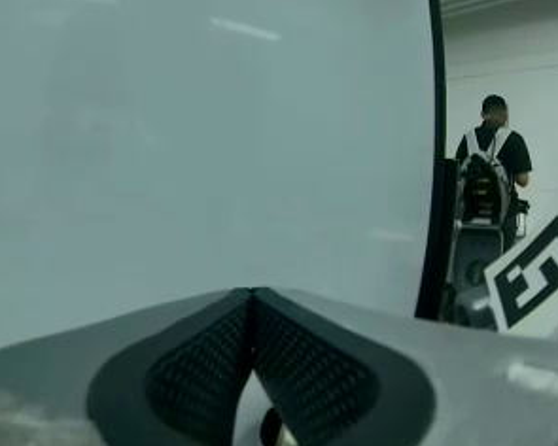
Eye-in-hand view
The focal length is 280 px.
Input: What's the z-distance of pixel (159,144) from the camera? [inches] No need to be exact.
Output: roughly 5 inches
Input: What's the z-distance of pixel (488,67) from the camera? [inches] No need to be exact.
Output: roughly 99 inches
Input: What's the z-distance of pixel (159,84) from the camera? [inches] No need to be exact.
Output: roughly 5 inches
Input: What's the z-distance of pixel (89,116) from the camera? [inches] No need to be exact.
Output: roughly 4 inches
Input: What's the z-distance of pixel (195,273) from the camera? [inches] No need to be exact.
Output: roughly 6 inches
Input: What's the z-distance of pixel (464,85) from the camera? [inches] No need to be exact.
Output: roughly 107 inches
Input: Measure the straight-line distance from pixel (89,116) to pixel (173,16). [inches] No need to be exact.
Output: roughly 3 inches
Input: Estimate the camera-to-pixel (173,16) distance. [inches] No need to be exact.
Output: roughly 4 inches
